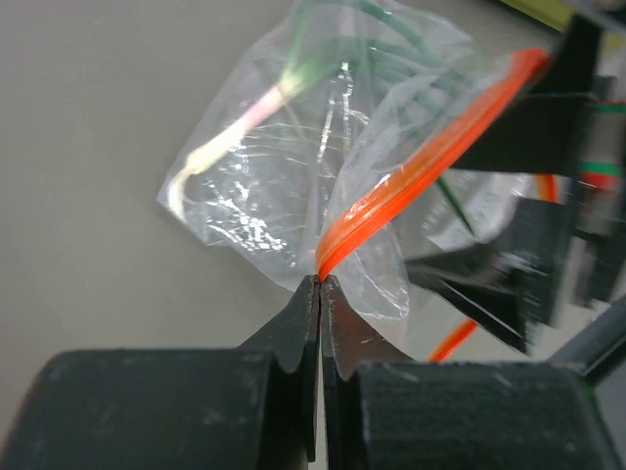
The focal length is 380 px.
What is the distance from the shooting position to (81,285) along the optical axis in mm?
250

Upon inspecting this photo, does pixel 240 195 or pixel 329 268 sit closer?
pixel 329 268

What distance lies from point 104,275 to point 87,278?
0.010 metres

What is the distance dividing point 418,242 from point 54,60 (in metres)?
0.299

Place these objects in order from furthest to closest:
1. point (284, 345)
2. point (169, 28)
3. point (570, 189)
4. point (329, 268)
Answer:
point (169, 28) > point (329, 268) > point (570, 189) > point (284, 345)

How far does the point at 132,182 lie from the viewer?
0.267m

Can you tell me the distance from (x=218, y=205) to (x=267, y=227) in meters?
0.039

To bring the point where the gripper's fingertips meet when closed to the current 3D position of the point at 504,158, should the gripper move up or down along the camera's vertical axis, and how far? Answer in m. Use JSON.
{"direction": "up", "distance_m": 0.063}

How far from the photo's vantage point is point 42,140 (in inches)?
10.24

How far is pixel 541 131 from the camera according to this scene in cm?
18.8

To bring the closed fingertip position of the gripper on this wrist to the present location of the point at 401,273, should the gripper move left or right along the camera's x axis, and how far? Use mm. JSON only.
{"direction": "right", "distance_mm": 47}

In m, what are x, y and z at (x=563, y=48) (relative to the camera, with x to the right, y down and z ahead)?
(0.100, -0.076, 0.153)

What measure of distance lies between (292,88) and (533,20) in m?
0.253

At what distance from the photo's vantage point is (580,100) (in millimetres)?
167

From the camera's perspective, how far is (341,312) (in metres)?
0.105

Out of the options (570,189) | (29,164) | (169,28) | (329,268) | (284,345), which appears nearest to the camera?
(284,345)

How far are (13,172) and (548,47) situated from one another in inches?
18.08

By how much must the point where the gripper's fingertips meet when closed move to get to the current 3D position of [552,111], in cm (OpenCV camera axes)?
(10.9, -7.7, 2.8)

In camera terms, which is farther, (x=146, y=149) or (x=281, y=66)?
(x=281, y=66)

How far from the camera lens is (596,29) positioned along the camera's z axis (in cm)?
14.3

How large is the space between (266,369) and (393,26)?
34.8 cm

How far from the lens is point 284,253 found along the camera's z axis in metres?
0.268

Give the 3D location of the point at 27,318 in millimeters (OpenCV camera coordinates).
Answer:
(-185, 53, 241)

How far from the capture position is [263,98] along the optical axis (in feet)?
0.963

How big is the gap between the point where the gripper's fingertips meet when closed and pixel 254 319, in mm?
133

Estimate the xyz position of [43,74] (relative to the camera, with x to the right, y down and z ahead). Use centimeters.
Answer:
(-19.4, -11.4, 26.8)

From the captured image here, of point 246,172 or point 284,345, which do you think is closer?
point 284,345
